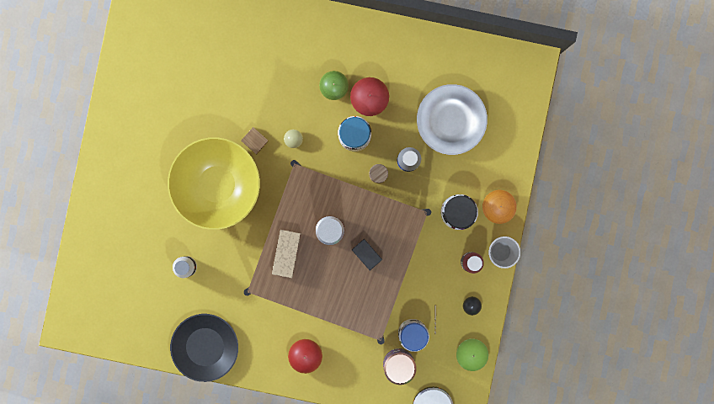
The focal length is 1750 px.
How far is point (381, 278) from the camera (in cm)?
335.9
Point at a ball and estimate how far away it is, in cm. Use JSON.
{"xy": [293, 138], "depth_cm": 363.3}
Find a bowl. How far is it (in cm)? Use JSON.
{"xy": [451, 119], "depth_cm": 367.0}
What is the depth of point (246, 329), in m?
3.67
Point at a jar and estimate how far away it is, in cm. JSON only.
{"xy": [459, 212], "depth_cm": 357.4}
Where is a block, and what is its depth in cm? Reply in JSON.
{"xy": [254, 140], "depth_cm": 365.2}
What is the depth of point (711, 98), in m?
4.39
